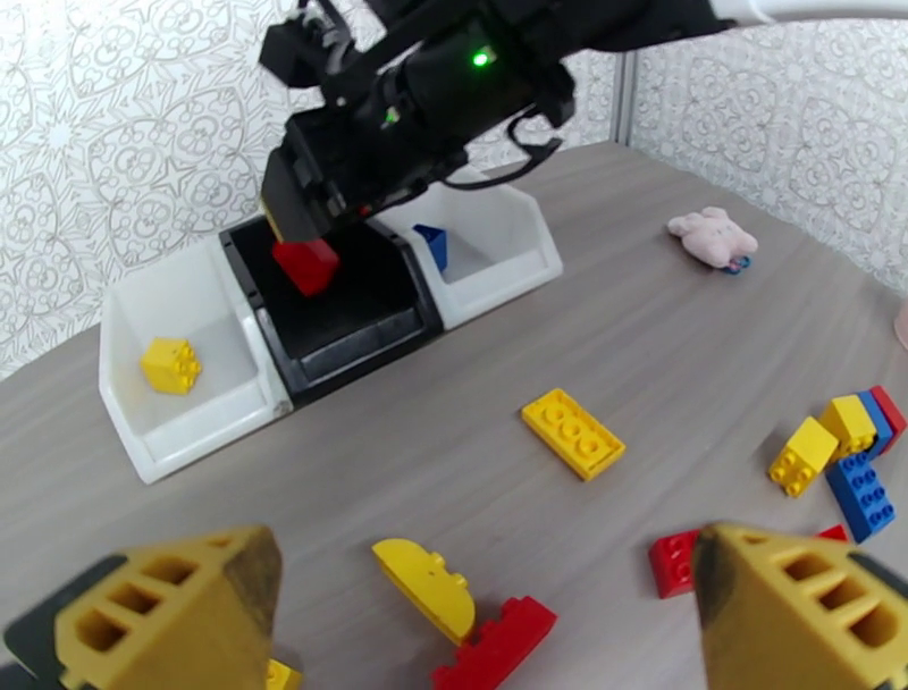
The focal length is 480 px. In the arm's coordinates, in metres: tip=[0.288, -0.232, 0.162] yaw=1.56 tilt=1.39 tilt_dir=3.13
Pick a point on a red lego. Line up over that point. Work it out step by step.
Red lego: pixel (505, 642)
Spot straight below the gripper: (480, 663)
Error right in the picture ~ 0.012 m
Error up in the picture ~ 0.010 m
Picture right, in the arm's axes = (cos(yaw), sin(yaw)) = (cos(1.56), sin(1.56)) = (0.011, 1.000)
Picture up, in the arm's axes = (-sin(yaw), cos(yaw)) = (-1.000, 0.011)
Move = error right * picture right + error up * picture up = 0.012 * (0.011, 1.000) + 0.010 * (-1.000, 0.011) = (-0.010, 0.012) m
Goal = tip + move = (0.288, -0.232) + (-0.010, 0.012) = (0.278, -0.220) m
Distance to move = sqrt((-0.010)**2 + 0.012**2) = 0.016 m
Already lined up (within 0.02 m)? 0.016 < 0.02, so yes
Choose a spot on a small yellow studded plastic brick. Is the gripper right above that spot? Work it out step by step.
Small yellow studded plastic brick: pixel (171, 370)
Spot straight below the gripper: (480, 663)
Error right in the picture ~ -0.235 m
Error up in the picture ~ 0.182 m
Picture right, in the arm's axes = (cos(yaw), sin(yaw)) = (cos(1.56), sin(1.56)) = (0.011, 1.000)
Picture up, in the arm's axes = (-sin(yaw), cos(yaw)) = (-1.000, 0.011)
Move = error right * picture right + error up * picture up = -0.235 * (0.011, 1.000) + 0.182 * (-1.000, 0.011) = (-0.185, -0.233) m
Goal = tip + move = (0.288, -0.232) + (-0.185, -0.233) = (0.103, -0.465) m
Distance to move = sqrt((-0.185)**2 + (-0.233)**2) = 0.298 m
Lined up (within 0.02 m)? 0.298 >= 0.02, so no
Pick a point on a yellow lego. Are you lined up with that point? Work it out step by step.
Yellow lego: pixel (572, 432)
Spot straight below the gripper: (480, 663)
Error right in the picture ~ 0.060 m
Error up in the picture ~ 0.148 m
Picture right, in the arm's axes = (cos(yaw), sin(yaw)) = (cos(1.56), sin(1.56)) = (0.011, 1.000)
Picture up, in the arm's axes = (-sin(yaw), cos(yaw)) = (-1.000, 0.011)
Move = error right * picture right + error up * picture up = 0.060 * (0.011, 1.000) + 0.148 * (-1.000, 0.011) = (-0.147, 0.062) m
Goal = tip + move = (0.288, -0.232) + (-0.147, 0.062) = (0.141, -0.170) m
Distance to move = sqrt((-0.147)**2 + 0.062**2) = 0.160 m
Lined up (within 0.02 m)? 0.160 >= 0.02, so no
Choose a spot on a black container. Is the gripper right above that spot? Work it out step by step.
Black container: pixel (361, 305)
Spot straight below the gripper: (480, 663)
Error right in the picture ~ -0.098 m
Error up in the picture ~ 0.290 m
Picture right, in the arm's axes = (cos(yaw), sin(yaw)) = (cos(1.56), sin(1.56)) = (0.011, 1.000)
Picture up, in the arm's axes = (-sin(yaw), cos(yaw)) = (-1.000, 0.011)
Move = error right * picture right + error up * picture up = -0.098 * (0.011, 1.000) + 0.290 * (-1.000, 0.011) = (-0.291, -0.095) m
Goal = tip + move = (0.288, -0.232) + (-0.291, -0.095) = (-0.003, -0.327) m
Distance to move = sqrt((-0.291)**2 + (-0.095)**2) = 0.306 m
Lined up (within 0.02 m)? 0.306 >= 0.02, so no
